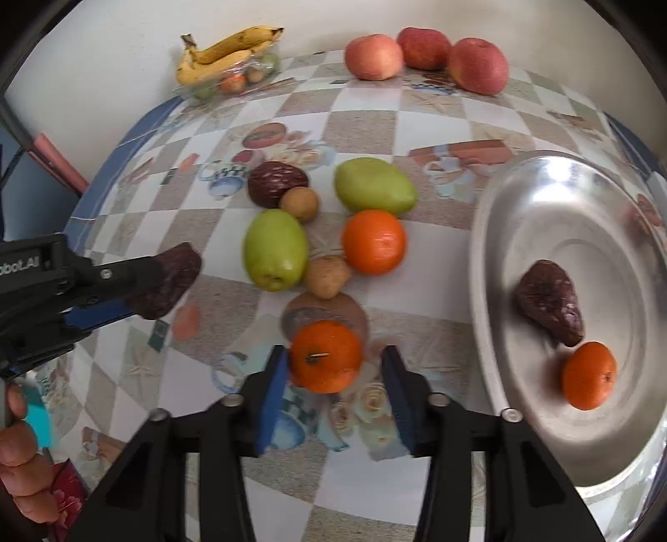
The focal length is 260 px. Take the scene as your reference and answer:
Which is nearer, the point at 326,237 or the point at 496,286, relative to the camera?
the point at 496,286

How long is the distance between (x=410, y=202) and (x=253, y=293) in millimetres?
114

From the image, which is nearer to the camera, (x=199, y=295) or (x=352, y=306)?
(x=352, y=306)

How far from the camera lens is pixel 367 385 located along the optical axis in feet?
0.42

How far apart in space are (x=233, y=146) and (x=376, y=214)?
0.20 metres

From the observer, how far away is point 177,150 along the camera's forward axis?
0.870 ft

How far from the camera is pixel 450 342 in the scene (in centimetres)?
12.7

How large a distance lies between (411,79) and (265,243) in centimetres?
28.8

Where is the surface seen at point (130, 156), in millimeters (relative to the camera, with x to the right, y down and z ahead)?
(-395, -254, 336)

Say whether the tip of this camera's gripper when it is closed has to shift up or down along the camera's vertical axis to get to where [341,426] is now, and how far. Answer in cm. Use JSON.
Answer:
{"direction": "down", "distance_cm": 3.8}

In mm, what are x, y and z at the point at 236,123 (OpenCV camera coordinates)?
(-117, -199, 250)

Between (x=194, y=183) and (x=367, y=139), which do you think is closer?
(x=367, y=139)

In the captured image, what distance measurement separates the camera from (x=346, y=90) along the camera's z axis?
0.23 meters

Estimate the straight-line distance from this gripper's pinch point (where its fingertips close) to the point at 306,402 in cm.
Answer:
3.1

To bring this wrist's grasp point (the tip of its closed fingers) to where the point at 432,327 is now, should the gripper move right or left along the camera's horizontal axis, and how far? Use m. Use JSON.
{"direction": "right", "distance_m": 0.054}

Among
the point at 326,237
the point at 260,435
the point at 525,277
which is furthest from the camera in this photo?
the point at 326,237

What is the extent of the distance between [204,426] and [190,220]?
0.671 feet

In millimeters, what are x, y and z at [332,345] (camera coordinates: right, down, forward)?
(0, 24, 106)

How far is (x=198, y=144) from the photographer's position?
10.06 inches

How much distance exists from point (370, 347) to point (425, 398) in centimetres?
5.8

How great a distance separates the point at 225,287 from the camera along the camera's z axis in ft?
0.56

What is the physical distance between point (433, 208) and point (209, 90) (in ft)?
1.37

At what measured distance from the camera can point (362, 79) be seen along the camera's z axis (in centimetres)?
24.0

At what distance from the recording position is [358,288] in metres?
0.15

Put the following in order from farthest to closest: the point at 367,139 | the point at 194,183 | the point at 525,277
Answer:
the point at 194,183 → the point at 367,139 → the point at 525,277

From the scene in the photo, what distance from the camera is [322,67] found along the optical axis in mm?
283

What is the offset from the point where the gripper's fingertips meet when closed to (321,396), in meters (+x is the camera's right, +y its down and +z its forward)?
(-0.007, 0.023, 0.002)
